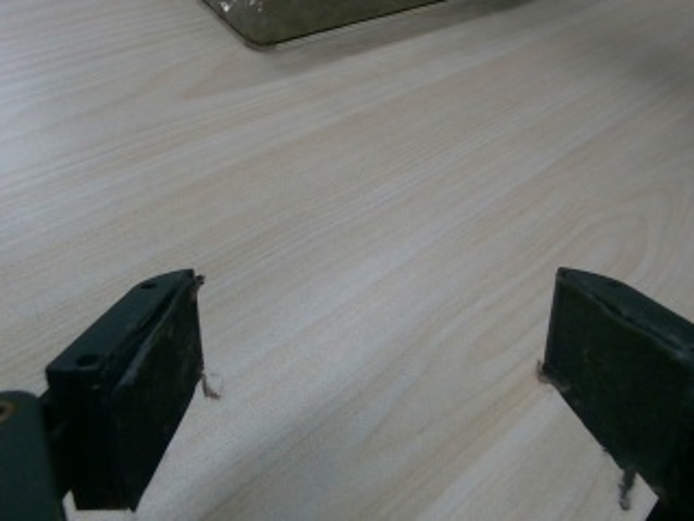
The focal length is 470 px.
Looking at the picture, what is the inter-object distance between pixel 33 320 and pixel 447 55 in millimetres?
258

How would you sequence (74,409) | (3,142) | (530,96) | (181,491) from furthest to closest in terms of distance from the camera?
(530,96), (3,142), (181,491), (74,409)

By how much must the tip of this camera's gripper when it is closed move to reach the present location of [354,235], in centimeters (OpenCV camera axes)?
(-0.5, -1.8, 7.6)

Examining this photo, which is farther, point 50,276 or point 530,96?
point 530,96

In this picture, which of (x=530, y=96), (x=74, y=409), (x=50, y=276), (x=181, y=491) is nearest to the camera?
(x=74, y=409)

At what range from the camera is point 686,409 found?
0.065 metres

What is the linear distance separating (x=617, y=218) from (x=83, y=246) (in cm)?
22.9

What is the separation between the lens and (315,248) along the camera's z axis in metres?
0.182

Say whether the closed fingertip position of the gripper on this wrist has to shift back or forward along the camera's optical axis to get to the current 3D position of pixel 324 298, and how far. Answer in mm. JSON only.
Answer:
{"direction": "forward", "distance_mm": 55}

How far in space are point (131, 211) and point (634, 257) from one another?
0.213 m

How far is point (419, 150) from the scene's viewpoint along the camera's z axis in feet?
0.749

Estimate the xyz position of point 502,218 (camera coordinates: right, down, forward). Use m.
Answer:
(0.069, -0.019, 0.210)

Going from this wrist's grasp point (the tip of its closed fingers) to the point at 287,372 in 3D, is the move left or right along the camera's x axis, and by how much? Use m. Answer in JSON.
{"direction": "left", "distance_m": 0.027}

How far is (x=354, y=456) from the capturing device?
138 millimetres

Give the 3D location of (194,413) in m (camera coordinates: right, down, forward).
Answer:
(-0.045, 0.045, 0.138)

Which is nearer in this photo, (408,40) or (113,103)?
(113,103)

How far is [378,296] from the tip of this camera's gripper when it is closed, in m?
0.060

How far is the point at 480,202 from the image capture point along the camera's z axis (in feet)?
0.701

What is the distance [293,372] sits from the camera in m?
0.150

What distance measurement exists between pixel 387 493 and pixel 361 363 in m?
0.040

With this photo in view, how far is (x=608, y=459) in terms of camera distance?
0.496ft

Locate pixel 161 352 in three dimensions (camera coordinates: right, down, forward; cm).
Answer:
(-3.1, 1.5, 7.8)

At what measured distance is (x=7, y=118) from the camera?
19.5 cm

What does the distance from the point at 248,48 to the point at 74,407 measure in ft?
0.774

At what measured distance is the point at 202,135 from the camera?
0.209 meters

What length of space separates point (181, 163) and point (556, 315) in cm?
15.9
